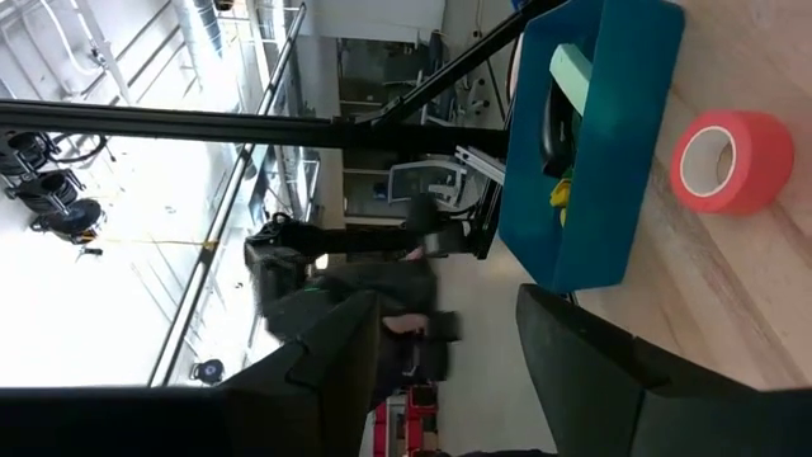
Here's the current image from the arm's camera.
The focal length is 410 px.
From the hand camera, give the red tape roll at (x=749, y=133)'s vertical offset from the gripper centerline.
up 2.7 centimetres

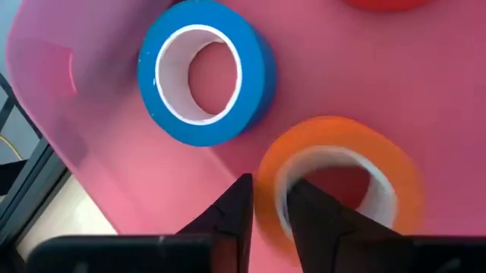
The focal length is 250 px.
From the hand camera, give the orange tape at (x=335, y=133)'s vertical offset from the gripper centerline.
up 2.8 centimetres

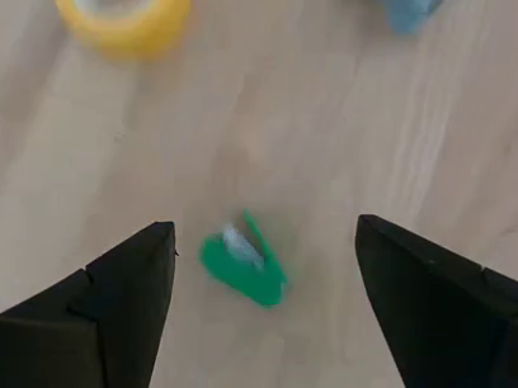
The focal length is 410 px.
From the hand camera, give the yellow tape at (x=137, y=32)'s vertical offset from the gripper centerline.
up 4.6 centimetres

